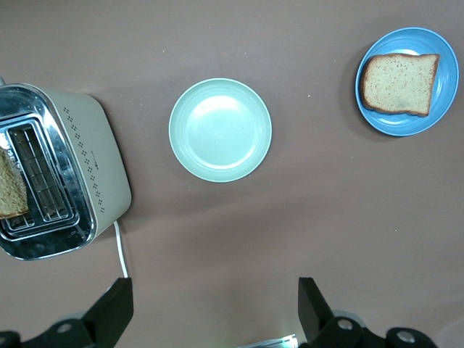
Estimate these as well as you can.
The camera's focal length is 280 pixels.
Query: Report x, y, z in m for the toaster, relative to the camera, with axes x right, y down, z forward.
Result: (-0.244, -0.054, 0.383)
